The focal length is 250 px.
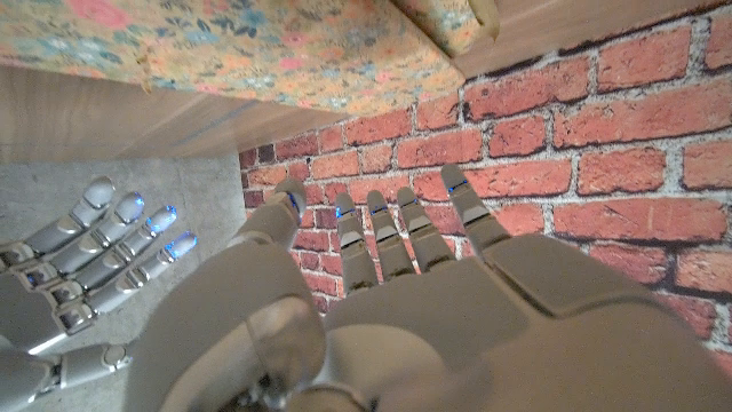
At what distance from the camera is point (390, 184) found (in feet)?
1.984

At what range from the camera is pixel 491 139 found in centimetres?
46.8

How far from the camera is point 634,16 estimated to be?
319mm

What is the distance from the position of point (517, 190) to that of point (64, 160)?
1078mm

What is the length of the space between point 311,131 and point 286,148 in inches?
4.80

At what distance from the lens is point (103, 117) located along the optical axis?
401mm

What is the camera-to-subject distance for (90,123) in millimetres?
413

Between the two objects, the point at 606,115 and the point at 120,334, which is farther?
the point at 120,334

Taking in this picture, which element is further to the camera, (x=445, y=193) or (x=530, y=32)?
(x=445, y=193)

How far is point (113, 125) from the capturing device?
0.441 meters

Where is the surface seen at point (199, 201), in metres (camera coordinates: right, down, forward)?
(-0.582, -0.036, 0.922)

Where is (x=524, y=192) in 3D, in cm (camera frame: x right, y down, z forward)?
(29.3, -3.3, 45.5)

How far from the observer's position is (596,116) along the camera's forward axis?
0.383 meters

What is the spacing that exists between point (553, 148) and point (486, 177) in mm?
107

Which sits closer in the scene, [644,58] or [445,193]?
[644,58]

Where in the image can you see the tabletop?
[114,115]

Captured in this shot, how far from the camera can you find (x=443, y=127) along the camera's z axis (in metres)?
0.513

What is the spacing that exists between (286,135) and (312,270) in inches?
15.51

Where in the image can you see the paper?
(253,46)
